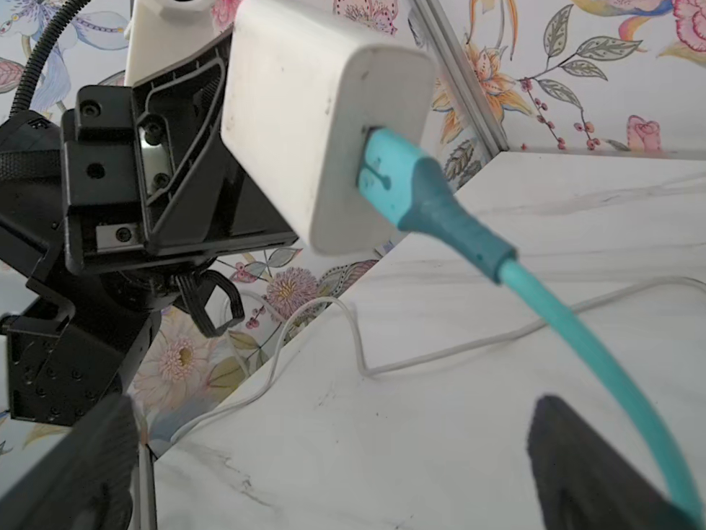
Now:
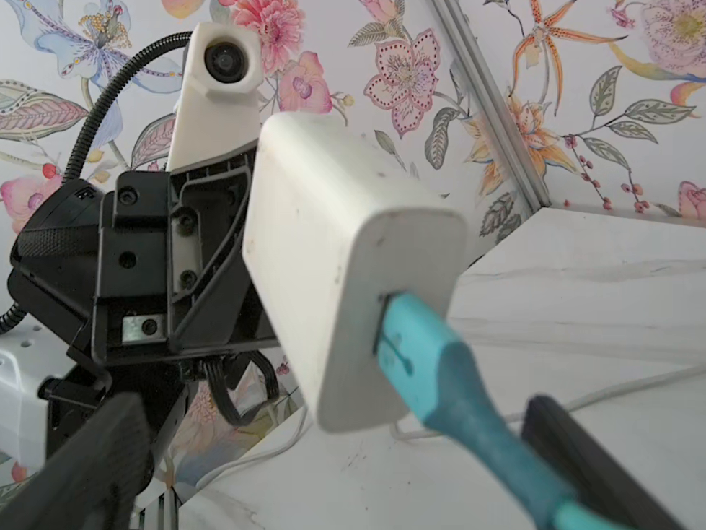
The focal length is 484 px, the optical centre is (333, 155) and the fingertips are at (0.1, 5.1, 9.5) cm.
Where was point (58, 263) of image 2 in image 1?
[15, 190]
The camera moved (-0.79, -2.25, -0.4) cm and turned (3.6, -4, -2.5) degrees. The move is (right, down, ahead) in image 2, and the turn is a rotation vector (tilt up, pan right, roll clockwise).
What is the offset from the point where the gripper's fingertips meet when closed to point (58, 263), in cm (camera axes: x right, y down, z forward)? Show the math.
Match in image 1: (15, 190)
Lens distortion: small, but non-square pixels can throw off triangulation
Estimated depth ≈ 23.4 cm
Right of the camera ≈ -13.3 cm
Down from the camera ≈ 4.9 cm
From the fingertips = (right, down, depth) - fingertips = (-13.3, 4.9, 23.4) - (0.1, 5.1, 9.5) = (-13.4, -0.2, 13.9) cm
If I closed now, would that point be between the fingertips? no
